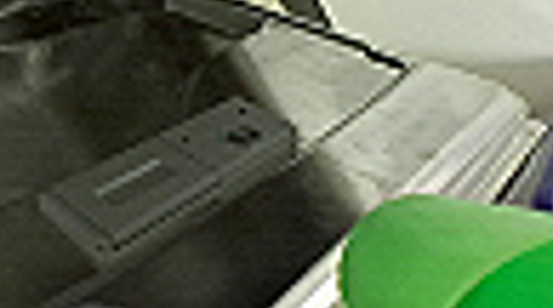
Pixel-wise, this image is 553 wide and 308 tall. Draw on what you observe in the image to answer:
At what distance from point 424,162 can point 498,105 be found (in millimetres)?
143

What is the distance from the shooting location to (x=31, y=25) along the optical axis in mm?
492

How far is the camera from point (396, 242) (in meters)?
0.174

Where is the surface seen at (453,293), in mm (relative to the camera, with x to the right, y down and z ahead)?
(48, 38, 143)

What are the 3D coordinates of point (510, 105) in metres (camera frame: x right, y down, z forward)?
(0.214, -0.045, 0.473)

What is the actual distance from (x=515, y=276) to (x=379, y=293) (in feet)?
0.195

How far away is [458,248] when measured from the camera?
0.517ft

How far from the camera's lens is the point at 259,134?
36.9 cm

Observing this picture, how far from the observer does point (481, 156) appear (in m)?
0.428

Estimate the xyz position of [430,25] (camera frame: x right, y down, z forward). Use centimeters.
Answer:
(31.5, -26.3, 105.1)

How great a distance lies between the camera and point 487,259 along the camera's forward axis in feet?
0.488

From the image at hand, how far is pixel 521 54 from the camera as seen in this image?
96.6 centimetres

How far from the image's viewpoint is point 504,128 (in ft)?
1.504

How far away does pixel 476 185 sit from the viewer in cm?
41.5

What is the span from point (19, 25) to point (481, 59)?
32.98 inches
